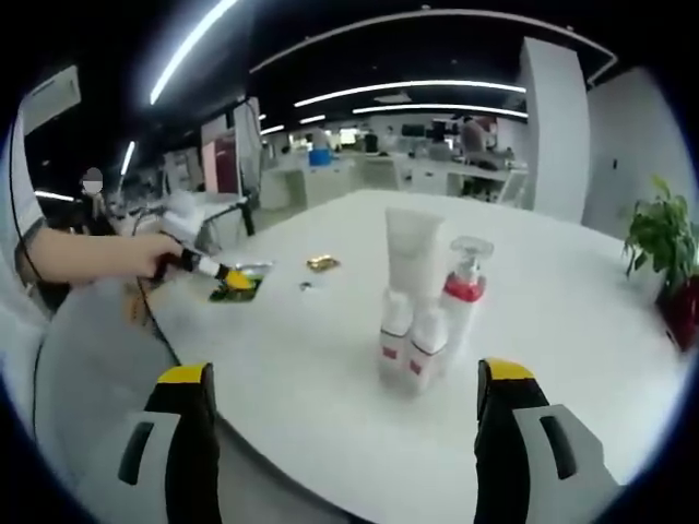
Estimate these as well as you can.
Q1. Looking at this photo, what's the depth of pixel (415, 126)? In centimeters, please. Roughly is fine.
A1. Approx. 394 centimeters.

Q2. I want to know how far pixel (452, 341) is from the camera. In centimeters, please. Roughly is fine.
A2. Approx. 21 centimeters.

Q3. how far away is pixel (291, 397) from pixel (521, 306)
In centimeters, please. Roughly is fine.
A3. Approx. 40 centimeters.

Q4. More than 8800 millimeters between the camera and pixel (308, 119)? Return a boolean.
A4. False

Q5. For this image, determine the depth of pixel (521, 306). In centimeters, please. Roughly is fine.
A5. Approx. 33 centimeters.

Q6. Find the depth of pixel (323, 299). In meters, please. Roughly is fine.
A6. Approx. 0.41 meters.

